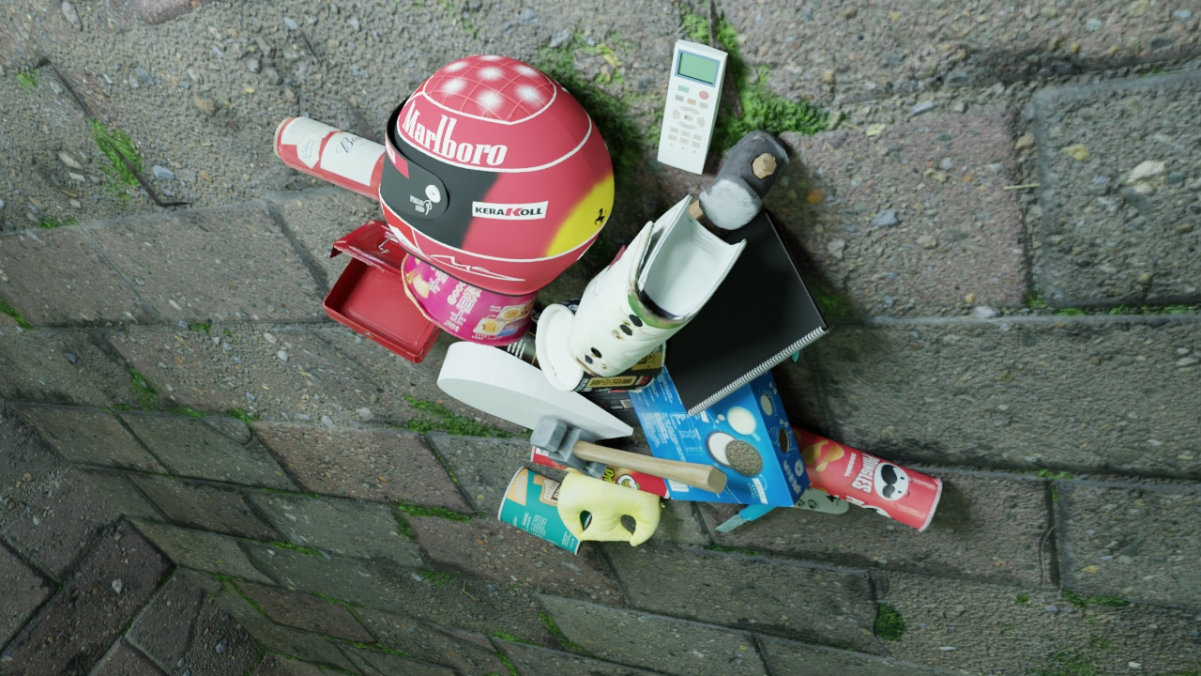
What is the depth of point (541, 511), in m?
1.402
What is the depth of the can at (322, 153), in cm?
108.1
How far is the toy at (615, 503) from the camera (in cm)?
136.1
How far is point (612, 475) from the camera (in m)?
1.278
